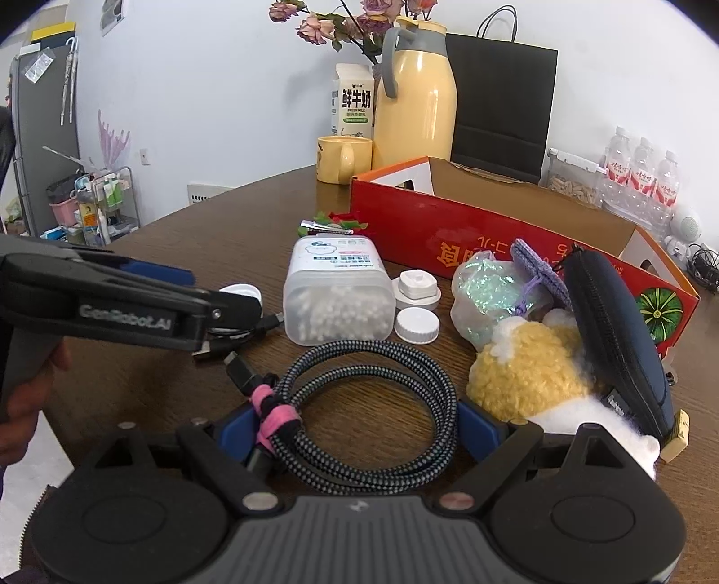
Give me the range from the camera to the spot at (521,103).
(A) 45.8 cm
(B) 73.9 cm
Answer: A
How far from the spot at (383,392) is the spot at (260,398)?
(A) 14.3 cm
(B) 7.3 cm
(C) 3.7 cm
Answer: B
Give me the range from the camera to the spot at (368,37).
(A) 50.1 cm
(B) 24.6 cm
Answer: A
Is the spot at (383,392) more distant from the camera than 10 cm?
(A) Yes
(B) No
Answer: A
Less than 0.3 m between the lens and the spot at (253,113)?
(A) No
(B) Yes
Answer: A
